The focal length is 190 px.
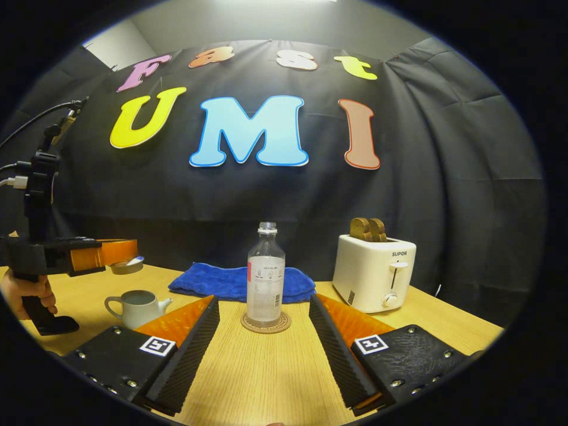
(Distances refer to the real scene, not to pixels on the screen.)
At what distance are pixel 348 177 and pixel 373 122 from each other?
0.292m

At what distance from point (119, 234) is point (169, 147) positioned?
390 mm

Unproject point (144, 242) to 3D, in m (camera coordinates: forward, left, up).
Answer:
(0.485, 0.454, -0.110)

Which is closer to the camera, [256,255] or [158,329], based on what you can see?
[158,329]

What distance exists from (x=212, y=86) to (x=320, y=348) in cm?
87.8

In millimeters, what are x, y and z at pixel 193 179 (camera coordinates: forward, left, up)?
(493, 260, 112)

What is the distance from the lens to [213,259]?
51.0 cm

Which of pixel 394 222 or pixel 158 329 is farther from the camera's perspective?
pixel 394 222

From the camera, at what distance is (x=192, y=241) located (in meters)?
0.500

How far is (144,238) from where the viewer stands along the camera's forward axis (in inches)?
19.06

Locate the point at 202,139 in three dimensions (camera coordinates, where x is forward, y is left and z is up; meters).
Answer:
(0.498, 0.242, 0.257)

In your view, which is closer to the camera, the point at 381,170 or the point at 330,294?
the point at 330,294

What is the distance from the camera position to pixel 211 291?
35.8cm

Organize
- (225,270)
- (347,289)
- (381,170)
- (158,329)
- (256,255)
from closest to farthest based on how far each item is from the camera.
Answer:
(158,329)
(256,255)
(347,289)
(225,270)
(381,170)

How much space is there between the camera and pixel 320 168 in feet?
1.759

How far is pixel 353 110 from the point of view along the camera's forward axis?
1.838 feet

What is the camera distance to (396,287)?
0.937 feet

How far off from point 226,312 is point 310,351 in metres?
0.186

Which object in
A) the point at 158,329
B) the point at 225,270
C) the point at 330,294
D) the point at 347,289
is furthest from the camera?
the point at 225,270

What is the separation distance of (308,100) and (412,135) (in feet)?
1.483

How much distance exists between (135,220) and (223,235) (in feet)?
1.050

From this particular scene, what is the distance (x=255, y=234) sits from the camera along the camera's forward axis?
0.516 meters

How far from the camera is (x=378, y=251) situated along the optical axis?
0.962 feet
